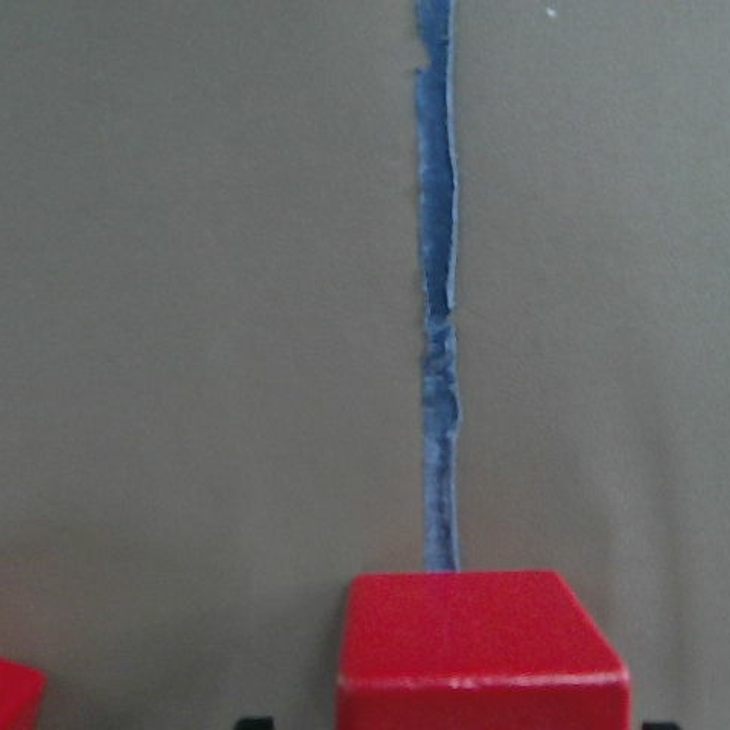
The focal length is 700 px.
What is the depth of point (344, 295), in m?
0.16
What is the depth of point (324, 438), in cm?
16.6
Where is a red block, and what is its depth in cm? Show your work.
Location: (446, 650)
Edge pixels: (342, 650), (613, 650)
Size in the image = 613 - 342 = 271 px
Real size ≈ 4.6 cm
Distance = focal length × real size / size in the image = 700 × 4.6 / 271 = 11.9 cm
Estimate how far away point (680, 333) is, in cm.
16.5
